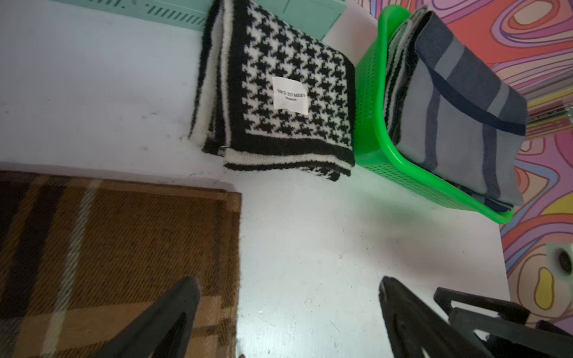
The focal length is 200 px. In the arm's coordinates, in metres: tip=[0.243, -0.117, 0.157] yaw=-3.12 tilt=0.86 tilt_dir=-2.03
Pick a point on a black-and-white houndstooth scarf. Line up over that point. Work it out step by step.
Black-and-white houndstooth scarf: pixel (253, 47)
Where the gripper would land: (230, 261)
Error right in the picture ≈ 0.003 m
Error up in the picture ≈ 0.211 m
Picture right, in the arm's axes = (cos(yaw), sin(yaw)) = (cos(-3.12), sin(-3.12)) = (-1.000, -0.022)
Picture up, in the arm's axes = (-sin(yaw), cos(yaw)) = (0.022, -1.000)
Move = error right × picture right + error up × picture up = 0.003 × (-1.000, -0.022) + 0.211 × (0.022, -1.000) = (0.002, -0.211) m
Target = tip + move = (0.243, -0.117) + (0.002, -0.211) = (0.245, -0.328) m
Distance to move = √(0.002² + (-0.211)²) = 0.211 m
Lined up to begin with (within 0.02 m)? 0.211 ≥ 0.02, so no
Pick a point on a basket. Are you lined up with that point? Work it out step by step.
Basket: pixel (371, 148)
Where the gripper would land: (230, 261)
Error right in the picture ≈ 0.174 m
Error up in the picture ≈ 0.130 m
Picture right, in the arm's axes = (cos(yaw), sin(yaw)) = (cos(-3.12), sin(-3.12)) = (-1.000, -0.022)
Picture up, in the arm's axes = (-sin(yaw), cos(yaw)) = (0.022, -1.000)
Move = error right × picture right + error up × picture up = 0.174 × (-1.000, -0.022) + 0.130 × (0.022, -1.000) = (-0.171, -0.134) m
Target = tip + move = (0.243, -0.117) + (-0.171, -0.134) = (0.072, -0.251) m
Distance to move = √((-0.171)² + (-0.134)²) = 0.217 m
Lined up (within 0.02 m)? 0.217 ≥ 0.02, so no
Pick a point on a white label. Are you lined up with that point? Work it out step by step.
White label: pixel (291, 96)
Where the gripper would land: (230, 261)
Error right in the picture ≈ 0.059 m
Error up in the picture ≈ 0.181 m
Picture right, in the arm's axes = (cos(yaw), sin(yaw)) = (cos(-3.12), sin(-3.12)) = (-1.000, -0.022)
Picture up, in the arm's axes = (-sin(yaw), cos(yaw)) = (0.022, -1.000)
Move = error right × picture right + error up × picture up = 0.059 × (-1.000, -0.022) + 0.181 × (0.022, -1.000) = (-0.055, -0.182) m
Target = tip + move = (0.243, -0.117) + (-0.055, -0.182) = (0.188, -0.299) m
Distance to move = √((-0.055)² + (-0.182)²) = 0.190 m
Lined up (within 0.02 m)? 0.190 ≥ 0.02, so no
